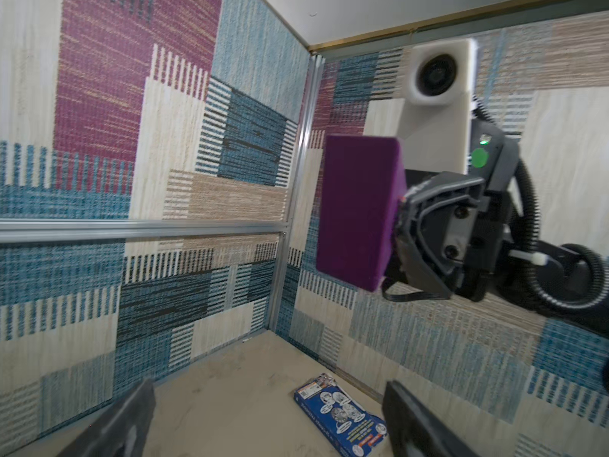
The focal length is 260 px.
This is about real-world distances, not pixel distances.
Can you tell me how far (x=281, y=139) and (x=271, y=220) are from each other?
0.26 m

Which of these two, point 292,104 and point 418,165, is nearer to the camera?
point 418,165

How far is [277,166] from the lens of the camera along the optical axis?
86.0 cm

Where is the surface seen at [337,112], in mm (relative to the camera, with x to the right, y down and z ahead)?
(101, -360, 862)

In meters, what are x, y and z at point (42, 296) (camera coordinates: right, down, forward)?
(-0.471, 0.115, 0.401)

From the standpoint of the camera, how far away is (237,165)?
709 mm

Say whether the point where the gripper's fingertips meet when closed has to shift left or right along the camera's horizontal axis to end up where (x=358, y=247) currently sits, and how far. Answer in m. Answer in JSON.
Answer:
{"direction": "right", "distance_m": 0.035}

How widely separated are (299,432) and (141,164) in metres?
0.66

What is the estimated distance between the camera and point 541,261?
8.93 inches

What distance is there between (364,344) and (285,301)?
31.5cm

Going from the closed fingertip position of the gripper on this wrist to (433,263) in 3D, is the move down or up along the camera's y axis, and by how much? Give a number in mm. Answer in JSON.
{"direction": "up", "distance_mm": 31}

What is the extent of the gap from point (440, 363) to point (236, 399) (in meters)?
0.54

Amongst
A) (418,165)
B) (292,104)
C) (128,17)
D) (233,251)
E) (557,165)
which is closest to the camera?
(418,165)

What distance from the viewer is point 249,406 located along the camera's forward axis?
2.059 ft

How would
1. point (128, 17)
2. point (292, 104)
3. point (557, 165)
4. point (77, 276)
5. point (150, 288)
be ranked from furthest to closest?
point (292, 104) → point (557, 165) → point (150, 288) → point (77, 276) → point (128, 17)

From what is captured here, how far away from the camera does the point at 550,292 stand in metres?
0.24

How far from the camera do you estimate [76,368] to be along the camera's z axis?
1.554 feet

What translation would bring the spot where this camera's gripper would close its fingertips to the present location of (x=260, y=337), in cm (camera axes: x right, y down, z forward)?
(-15.1, 31.8, 82.1)

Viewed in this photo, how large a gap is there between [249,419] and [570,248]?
0.63 m

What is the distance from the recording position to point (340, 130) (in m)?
0.86

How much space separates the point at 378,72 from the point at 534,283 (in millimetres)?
735

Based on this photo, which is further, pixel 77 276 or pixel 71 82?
pixel 77 276

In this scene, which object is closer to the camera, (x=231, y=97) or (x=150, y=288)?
(x=150, y=288)

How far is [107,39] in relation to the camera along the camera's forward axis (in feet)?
1.27

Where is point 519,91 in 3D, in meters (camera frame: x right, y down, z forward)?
(0.472, -0.286, 0.637)

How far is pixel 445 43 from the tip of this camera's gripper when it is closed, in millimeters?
191

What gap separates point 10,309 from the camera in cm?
36.7
